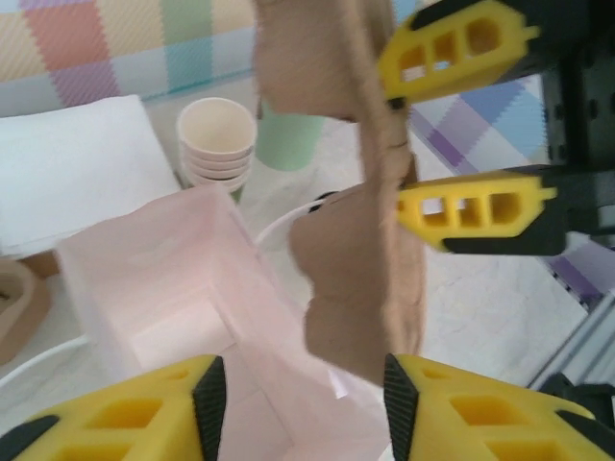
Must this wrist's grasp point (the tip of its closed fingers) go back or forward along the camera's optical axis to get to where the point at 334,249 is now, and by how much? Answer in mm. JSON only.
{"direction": "forward", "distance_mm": 44}

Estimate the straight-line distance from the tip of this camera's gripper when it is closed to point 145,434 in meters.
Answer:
0.044

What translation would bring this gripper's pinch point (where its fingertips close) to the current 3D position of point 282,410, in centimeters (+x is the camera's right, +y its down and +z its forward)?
(-2.3, 17.7, 35.2)

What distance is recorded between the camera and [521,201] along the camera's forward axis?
0.393 ft

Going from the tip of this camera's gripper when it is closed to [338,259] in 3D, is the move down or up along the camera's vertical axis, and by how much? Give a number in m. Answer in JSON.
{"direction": "up", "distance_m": 0.025}

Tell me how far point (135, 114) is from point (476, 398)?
586 mm

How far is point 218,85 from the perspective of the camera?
0.720 metres

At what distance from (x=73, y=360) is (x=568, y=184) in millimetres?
496

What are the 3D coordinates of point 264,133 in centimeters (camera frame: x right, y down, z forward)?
(-5.8, -15.2, 58.8)

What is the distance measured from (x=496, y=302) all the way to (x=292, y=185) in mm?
378

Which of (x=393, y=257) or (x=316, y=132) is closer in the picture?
(x=393, y=257)

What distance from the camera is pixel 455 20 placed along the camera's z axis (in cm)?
11.9

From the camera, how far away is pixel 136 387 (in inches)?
2.83

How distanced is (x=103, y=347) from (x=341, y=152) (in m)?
0.549

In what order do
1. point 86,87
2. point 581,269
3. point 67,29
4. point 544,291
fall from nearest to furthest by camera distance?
1. point 67,29
2. point 86,87
3. point 544,291
4. point 581,269

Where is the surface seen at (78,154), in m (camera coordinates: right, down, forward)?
(-0.297, -0.103, 0.496)

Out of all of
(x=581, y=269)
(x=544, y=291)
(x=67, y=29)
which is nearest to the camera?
(x=67, y=29)

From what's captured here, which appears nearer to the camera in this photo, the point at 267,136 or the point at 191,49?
the point at 267,136

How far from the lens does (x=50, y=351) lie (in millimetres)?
428

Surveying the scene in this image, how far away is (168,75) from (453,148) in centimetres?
57.8

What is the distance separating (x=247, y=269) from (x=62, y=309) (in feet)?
0.956

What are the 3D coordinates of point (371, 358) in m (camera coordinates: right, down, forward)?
(0.025, 0.046, 0.136)

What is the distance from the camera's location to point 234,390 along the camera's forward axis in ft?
1.485

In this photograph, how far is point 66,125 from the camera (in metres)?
0.513

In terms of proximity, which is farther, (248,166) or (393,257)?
(248,166)

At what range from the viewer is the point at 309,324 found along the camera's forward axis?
0.159m

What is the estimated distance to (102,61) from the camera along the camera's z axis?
1.869 ft
